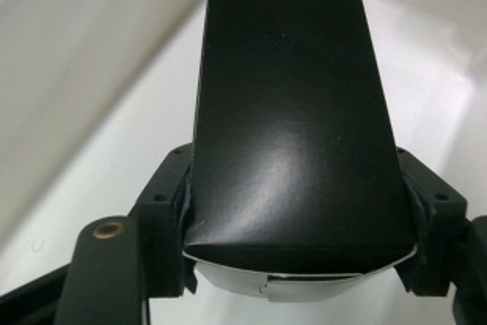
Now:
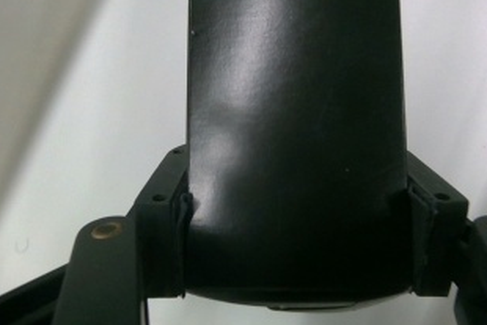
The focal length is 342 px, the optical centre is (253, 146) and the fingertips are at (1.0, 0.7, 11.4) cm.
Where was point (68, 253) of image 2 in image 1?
[71, 253]
